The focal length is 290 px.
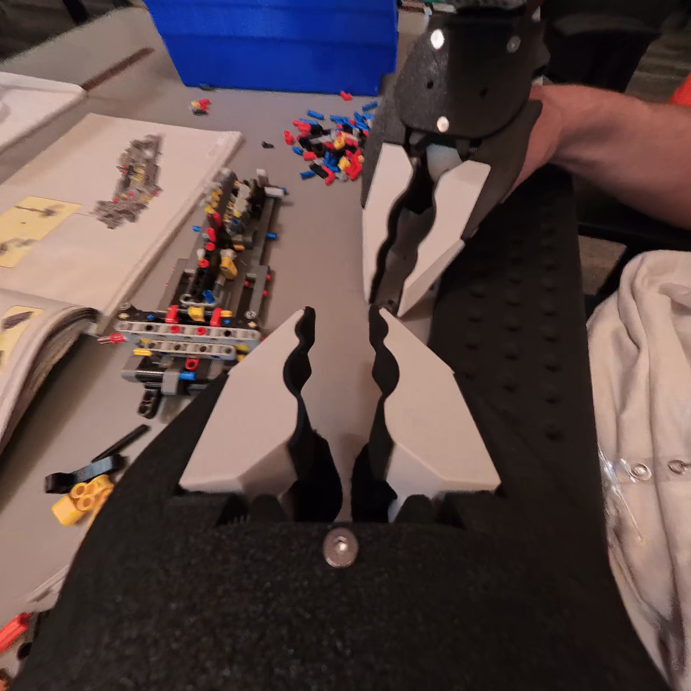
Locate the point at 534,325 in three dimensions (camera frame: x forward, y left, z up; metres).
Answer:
(0.193, -0.126, 0.013)

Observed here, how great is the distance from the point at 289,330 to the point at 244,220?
7.05 inches

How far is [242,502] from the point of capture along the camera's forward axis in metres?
0.06

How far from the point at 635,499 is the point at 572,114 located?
0.850 ft

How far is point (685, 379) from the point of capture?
6.96 inches

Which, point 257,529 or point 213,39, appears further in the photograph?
point 213,39

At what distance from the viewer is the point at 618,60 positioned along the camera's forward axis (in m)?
0.68

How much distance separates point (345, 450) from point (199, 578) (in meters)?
0.13

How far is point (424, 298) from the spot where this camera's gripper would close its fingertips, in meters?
0.10

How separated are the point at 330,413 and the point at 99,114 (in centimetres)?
45.8

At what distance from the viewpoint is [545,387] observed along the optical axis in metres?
0.17

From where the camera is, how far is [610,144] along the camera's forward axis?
0.758 ft

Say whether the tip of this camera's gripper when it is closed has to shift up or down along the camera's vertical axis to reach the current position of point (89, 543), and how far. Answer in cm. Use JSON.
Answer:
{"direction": "down", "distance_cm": 5.1}

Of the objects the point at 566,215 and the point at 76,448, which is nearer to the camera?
the point at 76,448

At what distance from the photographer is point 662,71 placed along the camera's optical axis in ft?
7.12

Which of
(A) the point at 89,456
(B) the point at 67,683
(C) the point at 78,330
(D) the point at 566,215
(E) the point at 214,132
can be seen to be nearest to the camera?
(B) the point at 67,683

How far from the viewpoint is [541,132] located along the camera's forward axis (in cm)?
19.2

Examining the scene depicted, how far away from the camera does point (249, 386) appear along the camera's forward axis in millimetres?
90

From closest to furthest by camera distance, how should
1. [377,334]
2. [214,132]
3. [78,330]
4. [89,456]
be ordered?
[377,334] < [89,456] < [78,330] < [214,132]

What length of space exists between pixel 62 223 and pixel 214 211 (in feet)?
0.50

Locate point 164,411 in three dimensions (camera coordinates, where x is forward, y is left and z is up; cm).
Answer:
(18.3, 11.5, -4.2)

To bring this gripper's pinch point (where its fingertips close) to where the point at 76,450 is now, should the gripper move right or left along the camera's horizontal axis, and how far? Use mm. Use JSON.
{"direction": "left", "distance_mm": 159}

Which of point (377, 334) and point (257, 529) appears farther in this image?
point (377, 334)

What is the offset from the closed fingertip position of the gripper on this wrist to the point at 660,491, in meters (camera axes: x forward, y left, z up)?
(0.004, -0.170, -0.093)

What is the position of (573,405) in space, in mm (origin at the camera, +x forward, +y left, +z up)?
(167, -132, -34)

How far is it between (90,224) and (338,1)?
34.2 cm

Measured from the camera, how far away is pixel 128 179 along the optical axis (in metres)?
0.29
